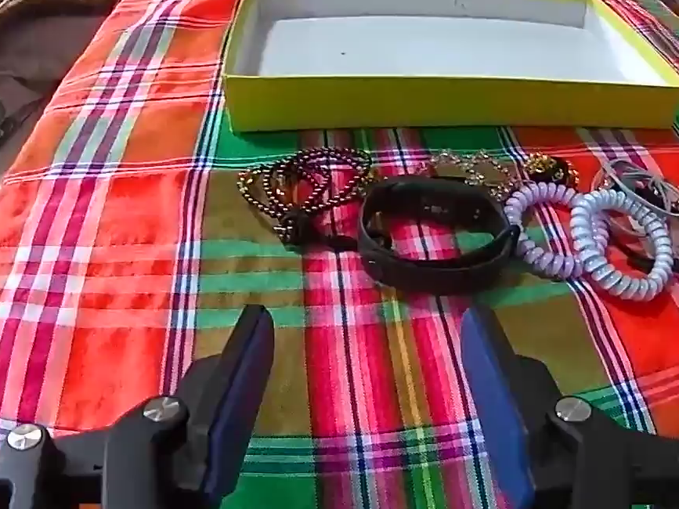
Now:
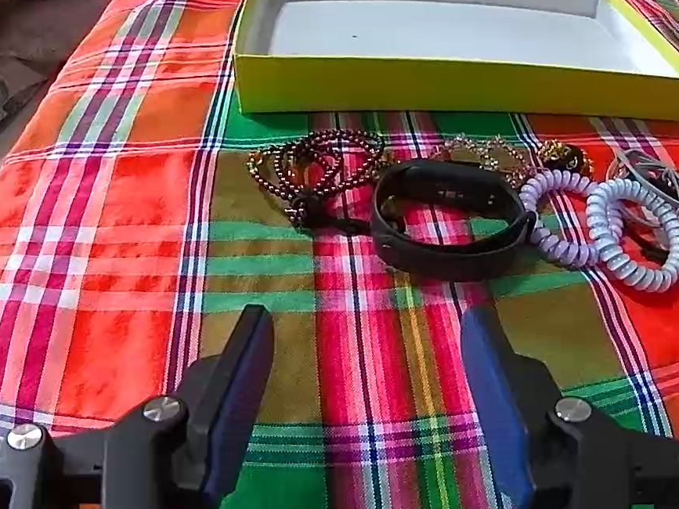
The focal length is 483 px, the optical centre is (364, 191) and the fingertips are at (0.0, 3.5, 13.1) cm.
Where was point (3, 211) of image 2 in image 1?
[2, 231]
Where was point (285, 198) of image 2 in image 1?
[274, 216]
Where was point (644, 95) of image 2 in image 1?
[632, 105]
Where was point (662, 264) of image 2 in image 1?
[648, 273]
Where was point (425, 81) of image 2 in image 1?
[413, 97]
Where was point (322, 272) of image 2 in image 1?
[310, 288]
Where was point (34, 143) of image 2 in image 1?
[31, 164]
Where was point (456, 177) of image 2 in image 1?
[441, 192]
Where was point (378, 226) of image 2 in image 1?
[365, 243]
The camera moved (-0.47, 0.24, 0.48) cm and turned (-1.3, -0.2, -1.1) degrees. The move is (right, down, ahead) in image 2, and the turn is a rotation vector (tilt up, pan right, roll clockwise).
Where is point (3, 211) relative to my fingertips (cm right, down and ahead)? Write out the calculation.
In image 1: (2, 231)
Lens distortion: too large to triangulate
Depth: about 18.5 cm
Right of the camera: about -17.5 cm
Down from the camera: about 1.0 cm
From the fingertips = (right, down, depth) - fingertips = (-17.5, 1.0, 18.5) - (0.0, 3.5, 13.1) = (-17.5, -2.5, 5.4) cm
Between the fingers? no
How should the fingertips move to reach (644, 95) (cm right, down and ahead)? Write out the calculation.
In image 1: (632, 105)
Lens distortion: too large to triangulate
Depth: about 25.0 cm
Right of the camera: about 16.7 cm
Down from the camera: about -5.7 cm
From the fingertips = (right, down, depth) - fingertips = (16.7, -5.7, 25.0) - (0.0, 3.5, 13.1) = (16.7, -9.2, 11.9) cm
Between the fingers? no
